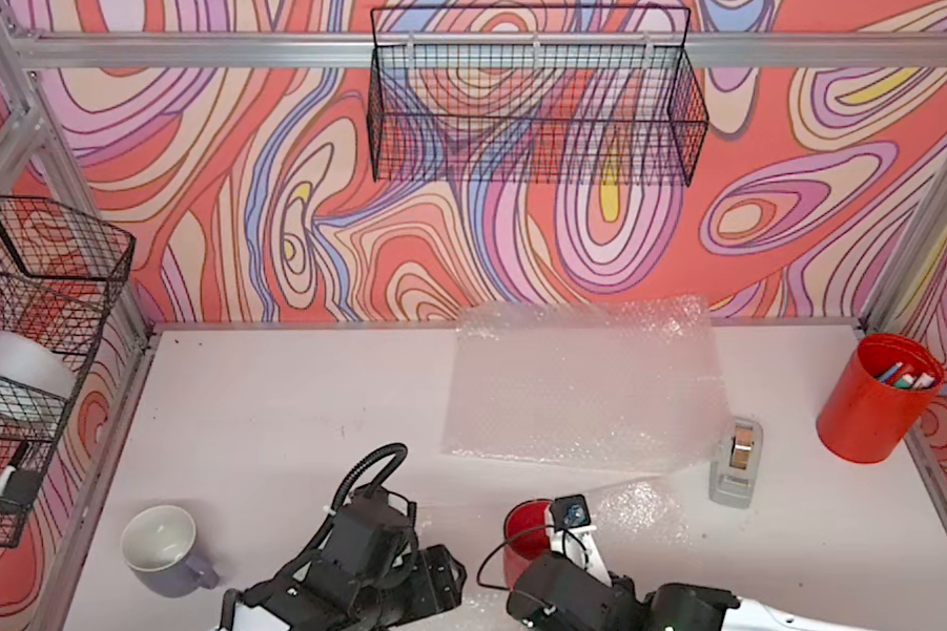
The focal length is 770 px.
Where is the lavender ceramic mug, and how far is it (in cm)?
(167, 565), 87.3 cm
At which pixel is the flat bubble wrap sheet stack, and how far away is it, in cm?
(639, 376), 114.7 cm
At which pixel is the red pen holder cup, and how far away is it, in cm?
(872, 411), 98.8 cm
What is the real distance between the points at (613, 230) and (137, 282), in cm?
73.3
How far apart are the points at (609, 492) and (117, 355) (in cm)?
78.8
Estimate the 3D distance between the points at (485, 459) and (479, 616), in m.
0.221
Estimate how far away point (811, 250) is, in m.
1.177
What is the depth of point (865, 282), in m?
1.221
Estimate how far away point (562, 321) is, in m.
1.226
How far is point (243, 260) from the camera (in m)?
1.172
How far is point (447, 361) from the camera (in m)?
1.173
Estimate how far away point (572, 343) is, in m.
1.201
